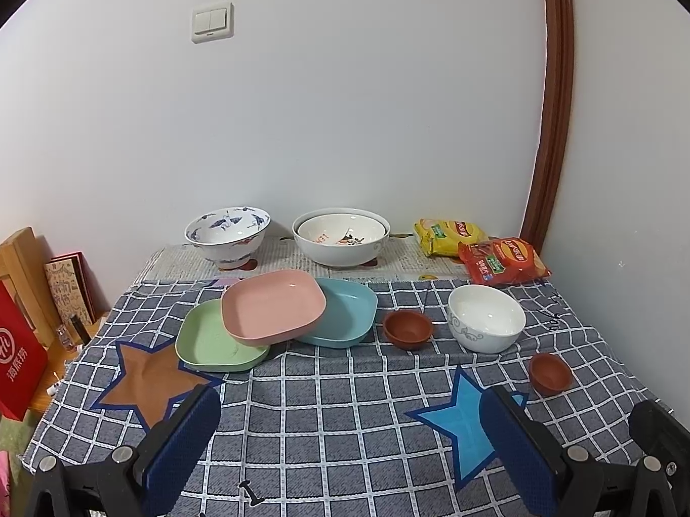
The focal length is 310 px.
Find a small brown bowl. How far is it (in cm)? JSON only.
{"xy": [407, 330], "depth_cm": 45.1}
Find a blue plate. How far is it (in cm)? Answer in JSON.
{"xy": [349, 315], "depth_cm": 49.0}
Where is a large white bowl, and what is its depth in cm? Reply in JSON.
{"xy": [329, 220], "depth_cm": 68.4}
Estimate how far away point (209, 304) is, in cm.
46.3
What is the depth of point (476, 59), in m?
0.516
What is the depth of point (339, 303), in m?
0.513
